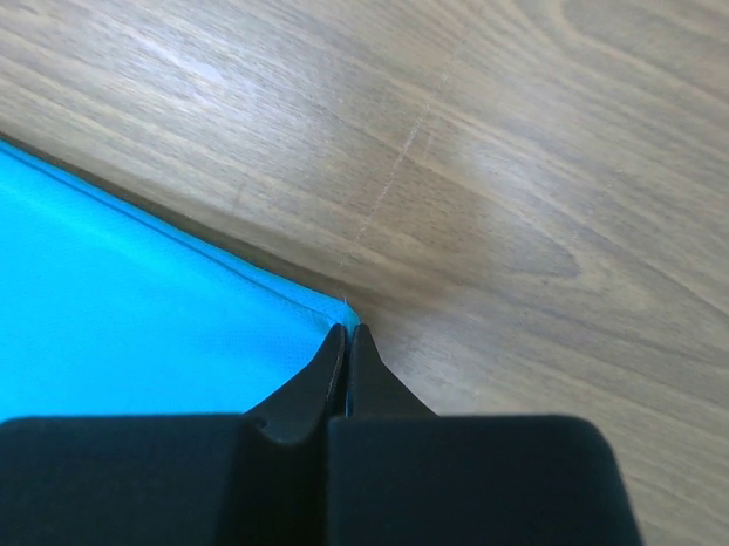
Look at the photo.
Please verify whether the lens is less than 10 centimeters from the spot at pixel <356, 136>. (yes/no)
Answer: no
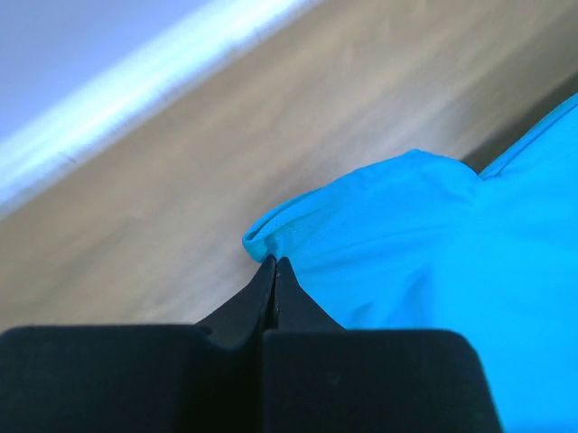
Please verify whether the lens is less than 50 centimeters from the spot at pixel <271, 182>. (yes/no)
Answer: yes
